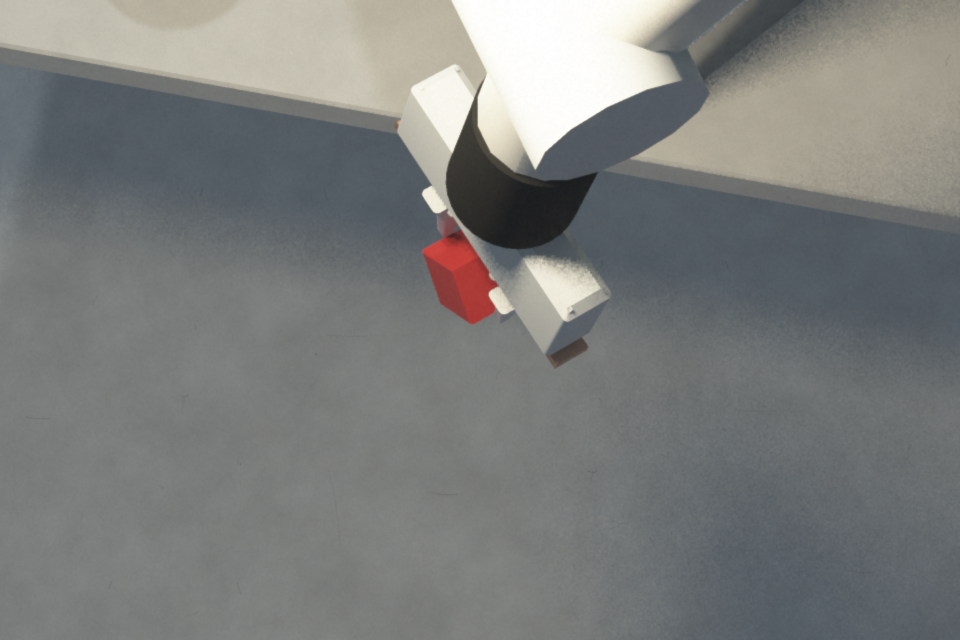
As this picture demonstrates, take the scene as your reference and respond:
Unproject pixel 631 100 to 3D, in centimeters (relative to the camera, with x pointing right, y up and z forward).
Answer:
(5.5, 8.0, 107.5)

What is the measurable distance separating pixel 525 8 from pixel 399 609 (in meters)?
1.12

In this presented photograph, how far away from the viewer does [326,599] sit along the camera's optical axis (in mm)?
2160

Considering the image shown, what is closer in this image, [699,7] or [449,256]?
[699,7]

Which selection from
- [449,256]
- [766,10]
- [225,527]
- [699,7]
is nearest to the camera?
[699,7]

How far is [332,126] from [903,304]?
0.46m

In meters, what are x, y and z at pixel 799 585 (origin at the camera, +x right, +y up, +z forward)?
(0.234, -0.194, 2.156)

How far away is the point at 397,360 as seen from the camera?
2209mm

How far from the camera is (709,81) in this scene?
1549 millimetres

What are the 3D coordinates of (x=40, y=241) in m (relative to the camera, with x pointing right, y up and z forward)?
(-0.334, 0.060, 2.241)

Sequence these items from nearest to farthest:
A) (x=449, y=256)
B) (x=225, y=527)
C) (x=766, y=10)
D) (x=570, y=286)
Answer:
(x=570, y=286), (x=449, y=256), (x=766, y=10), (x=225, y=527)

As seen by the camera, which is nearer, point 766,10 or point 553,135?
point 553,135

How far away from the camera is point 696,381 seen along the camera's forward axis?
220.1cm

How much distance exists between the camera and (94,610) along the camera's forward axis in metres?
2.16

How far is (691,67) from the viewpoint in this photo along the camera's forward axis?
109.0cm

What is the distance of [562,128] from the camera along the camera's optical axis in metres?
1.08

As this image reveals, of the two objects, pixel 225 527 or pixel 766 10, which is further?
pixel 225 527

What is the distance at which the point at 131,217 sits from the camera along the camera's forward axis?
2245mm

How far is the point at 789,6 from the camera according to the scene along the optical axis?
1.55 m

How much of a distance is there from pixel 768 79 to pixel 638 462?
0.68 meters

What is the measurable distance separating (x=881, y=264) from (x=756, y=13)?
73.5 centimetres

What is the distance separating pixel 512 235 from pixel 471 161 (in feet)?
0.15

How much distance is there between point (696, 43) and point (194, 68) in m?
0.27
